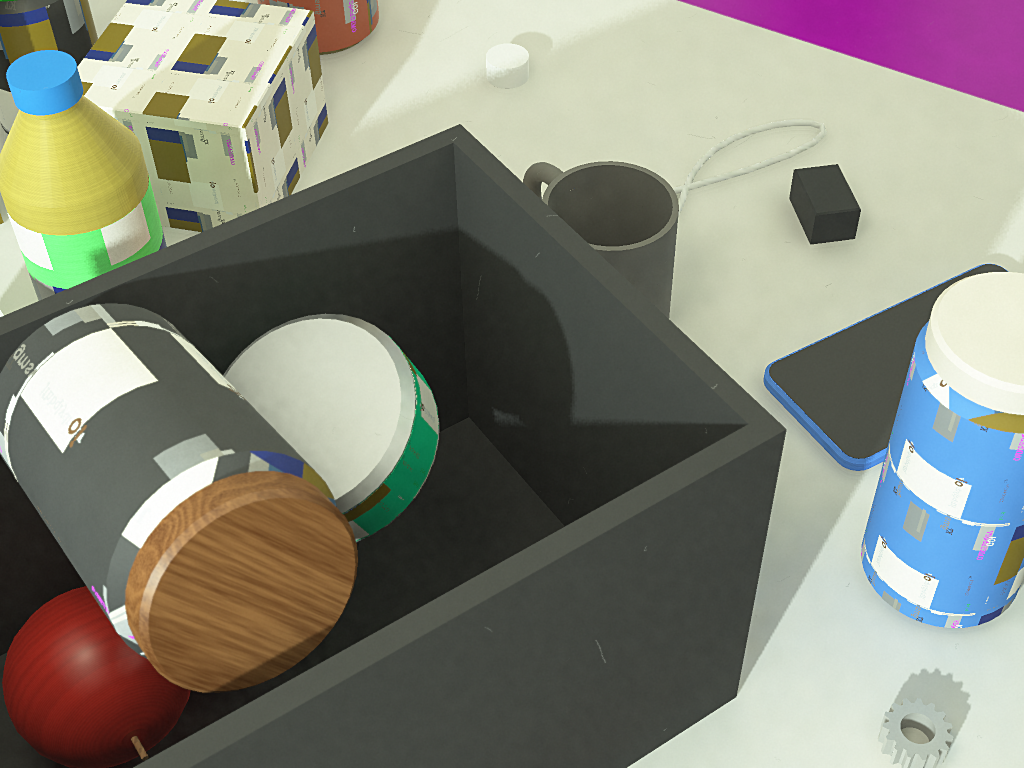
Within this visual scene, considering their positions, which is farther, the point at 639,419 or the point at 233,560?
the point at 639,419

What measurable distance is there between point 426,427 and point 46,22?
0.404 m

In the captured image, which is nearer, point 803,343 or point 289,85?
point 803,343

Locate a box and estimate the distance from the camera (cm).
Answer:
(212,101), 76.0 cm

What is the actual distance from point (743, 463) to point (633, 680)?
105 millimetres

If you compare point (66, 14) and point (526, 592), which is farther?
point (66, 14)

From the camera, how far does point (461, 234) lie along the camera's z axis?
622mm

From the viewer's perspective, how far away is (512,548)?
2.157ft

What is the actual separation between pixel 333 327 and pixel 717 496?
16.1cm

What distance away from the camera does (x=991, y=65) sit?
7.937 feet

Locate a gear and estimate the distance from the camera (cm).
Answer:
[921,722], 59.2 cm

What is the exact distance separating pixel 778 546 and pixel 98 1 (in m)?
0.597

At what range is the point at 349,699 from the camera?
42.9 centimetres

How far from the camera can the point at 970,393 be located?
1.735ft

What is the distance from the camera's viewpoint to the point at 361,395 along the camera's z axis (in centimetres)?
53.5

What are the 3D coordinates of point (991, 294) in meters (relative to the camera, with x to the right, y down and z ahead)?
(0.180, -0.034, 0.549)

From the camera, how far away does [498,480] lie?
26.93 inches

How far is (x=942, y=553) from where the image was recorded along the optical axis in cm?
58.8

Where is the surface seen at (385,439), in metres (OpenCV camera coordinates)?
(-0.045, 0.020, 0.525)
